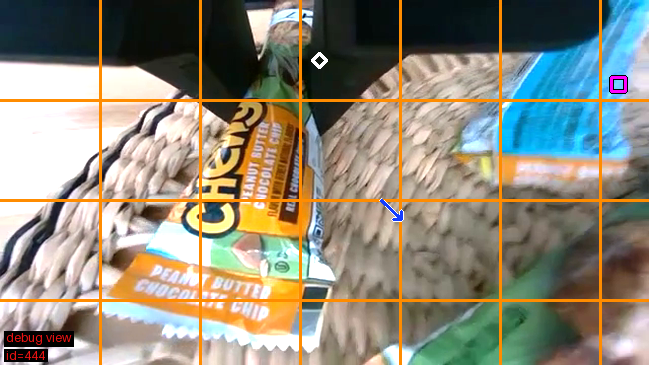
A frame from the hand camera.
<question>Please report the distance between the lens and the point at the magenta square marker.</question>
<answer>That's 8.0 centimeters.</answer>
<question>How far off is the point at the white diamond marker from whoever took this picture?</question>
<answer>6.5 centimeters or so.</answer>
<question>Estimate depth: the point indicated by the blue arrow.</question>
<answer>It's roughly 9.0 centimeters from the lens.</answer>
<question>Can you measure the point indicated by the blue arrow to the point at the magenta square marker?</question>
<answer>I'd say 6.2 centimeters.</answer>
